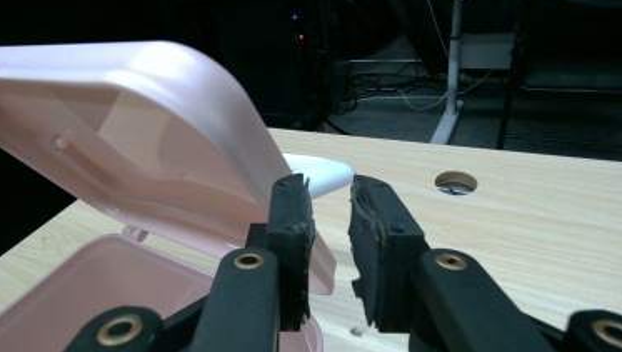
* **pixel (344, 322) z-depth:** 0.329 meters
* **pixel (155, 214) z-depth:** 0.246 meters
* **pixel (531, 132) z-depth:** 1.552 meters
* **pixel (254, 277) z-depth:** 0.066 meters
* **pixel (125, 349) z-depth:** 0.051 meters
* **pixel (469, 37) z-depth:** 1.508 meters
